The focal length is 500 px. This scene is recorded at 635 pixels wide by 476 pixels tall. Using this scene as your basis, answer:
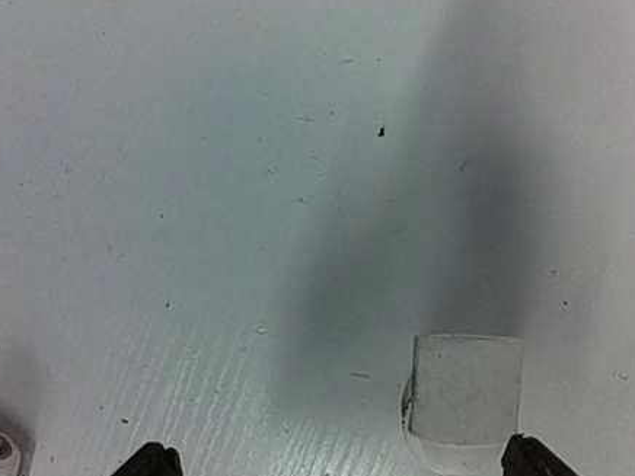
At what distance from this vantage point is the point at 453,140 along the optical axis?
0.195m

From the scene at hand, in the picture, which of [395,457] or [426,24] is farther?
[426,24]

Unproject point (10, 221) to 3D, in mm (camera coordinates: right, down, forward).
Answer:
(-158, -7, 226)

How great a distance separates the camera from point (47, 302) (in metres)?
0.217

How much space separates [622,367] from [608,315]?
23 millimetres

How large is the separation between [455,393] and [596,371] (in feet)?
0.278

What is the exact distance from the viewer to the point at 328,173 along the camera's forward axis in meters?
0.202

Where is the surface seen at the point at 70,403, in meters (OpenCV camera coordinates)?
(-0.116, 0.078, 0.208)

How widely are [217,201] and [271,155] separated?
3.0cm

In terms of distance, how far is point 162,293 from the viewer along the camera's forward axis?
20.7 centimetres

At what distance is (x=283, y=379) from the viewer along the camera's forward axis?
195mm

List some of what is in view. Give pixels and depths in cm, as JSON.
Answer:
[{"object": "white fitting", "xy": [466, 396], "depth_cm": 13.1}]

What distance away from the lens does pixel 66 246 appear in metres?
0.218

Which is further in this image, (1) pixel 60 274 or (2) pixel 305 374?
(1) pixel 60 274

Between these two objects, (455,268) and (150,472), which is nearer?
(150,472)

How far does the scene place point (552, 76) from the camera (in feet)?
0.629

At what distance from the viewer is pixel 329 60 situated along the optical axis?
0.208 metres

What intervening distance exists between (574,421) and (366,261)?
10.8 centimetres
